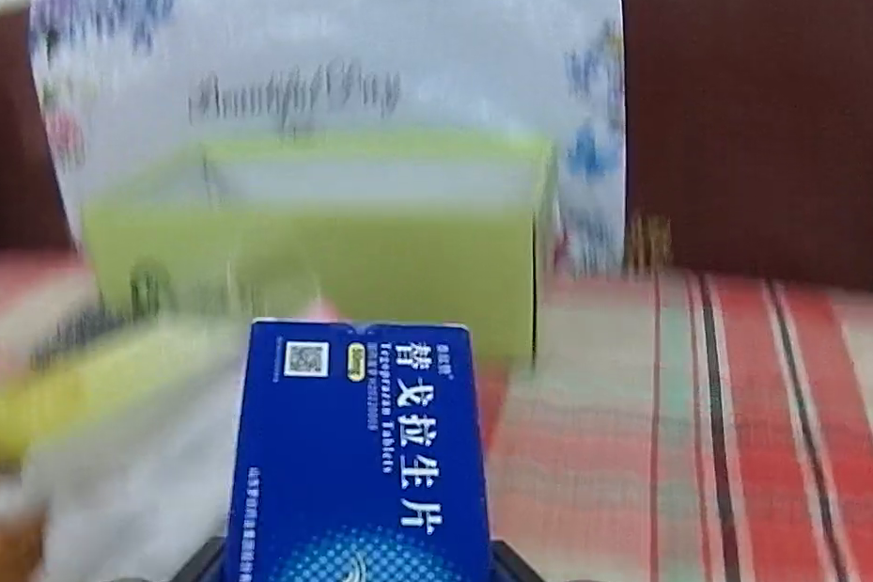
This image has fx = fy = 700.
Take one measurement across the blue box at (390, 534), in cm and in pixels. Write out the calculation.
Actual span ≈ 4.9 cm
Edge pixels: (227, 536), (488, 533)
Span in the image = √((488 − 227)² + (536 − 533)²) = 261 px
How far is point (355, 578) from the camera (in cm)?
12.1
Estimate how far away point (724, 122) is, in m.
0.399
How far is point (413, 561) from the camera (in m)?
0.123
